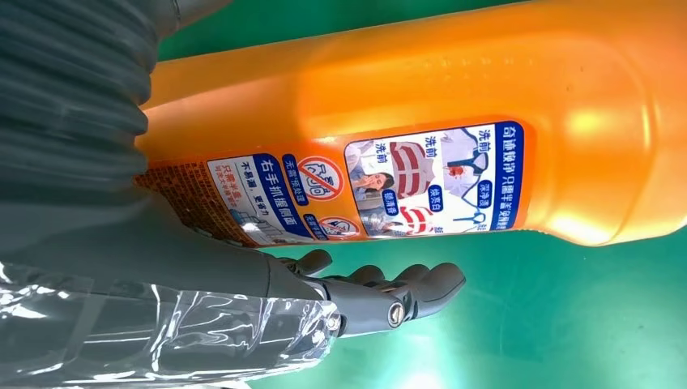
Q: So how far away from us is the orange plastic bottle at pixel [454, 113] in this picture (cm)? Digits only.
A: 11.6
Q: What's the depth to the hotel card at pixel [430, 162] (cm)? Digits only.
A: can't see any hotel card
Q: How far back from the lens is the glossy paper label at pixel [381, 190] (cm)? Digits only.
A: 13.5
